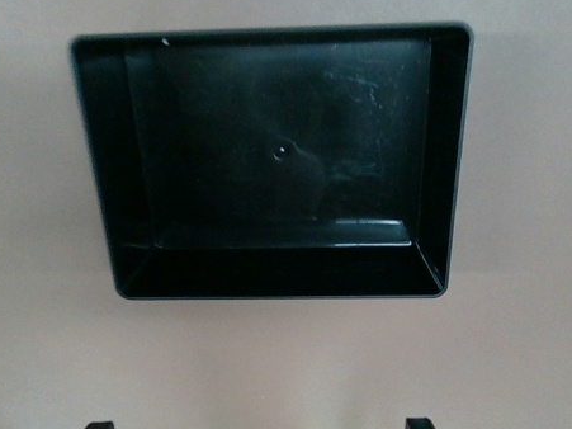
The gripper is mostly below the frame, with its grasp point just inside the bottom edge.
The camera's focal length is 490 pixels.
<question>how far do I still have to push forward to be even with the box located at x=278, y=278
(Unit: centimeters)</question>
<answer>approx. 34.4 cm</answer>
